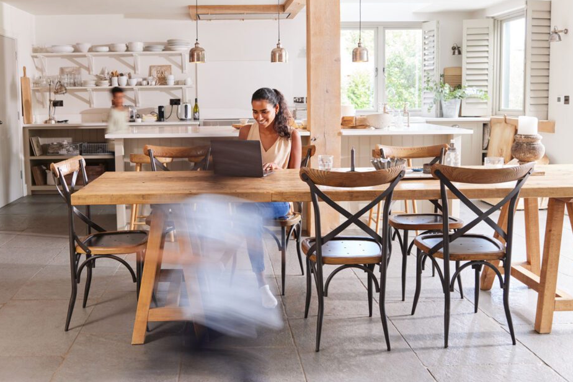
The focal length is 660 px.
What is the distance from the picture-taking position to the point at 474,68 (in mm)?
8948

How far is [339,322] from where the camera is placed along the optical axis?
3545 mm

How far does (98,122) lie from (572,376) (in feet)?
25.3

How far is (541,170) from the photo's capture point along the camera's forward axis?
3764 mm

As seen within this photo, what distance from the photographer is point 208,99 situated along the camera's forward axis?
9.49 metres

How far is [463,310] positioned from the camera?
12.1 feet

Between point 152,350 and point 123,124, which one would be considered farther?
point 123,124

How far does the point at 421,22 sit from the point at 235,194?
7146mm

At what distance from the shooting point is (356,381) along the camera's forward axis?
2806 mm

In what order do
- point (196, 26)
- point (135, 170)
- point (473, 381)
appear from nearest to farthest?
point (473, 381) < point (135, 170) < point (196, 26)

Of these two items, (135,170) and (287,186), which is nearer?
(287,186)

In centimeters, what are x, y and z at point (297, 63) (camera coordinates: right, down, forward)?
(16, -184, 955)

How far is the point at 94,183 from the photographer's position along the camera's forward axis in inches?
140

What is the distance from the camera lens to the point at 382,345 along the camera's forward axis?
321cm

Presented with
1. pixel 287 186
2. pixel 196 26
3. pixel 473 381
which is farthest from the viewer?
pixel 196 26

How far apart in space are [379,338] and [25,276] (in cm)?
260

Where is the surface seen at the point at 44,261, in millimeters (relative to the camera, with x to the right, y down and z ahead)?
(-1827, 531, 4997)

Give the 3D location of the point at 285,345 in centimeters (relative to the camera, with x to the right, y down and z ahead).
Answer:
(0, 76, 322)

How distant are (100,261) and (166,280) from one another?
5.12 ft

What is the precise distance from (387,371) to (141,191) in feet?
4.69

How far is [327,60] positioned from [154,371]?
130 inches

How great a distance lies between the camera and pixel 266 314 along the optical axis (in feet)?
12.1

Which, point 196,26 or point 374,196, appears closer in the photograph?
point 374,196
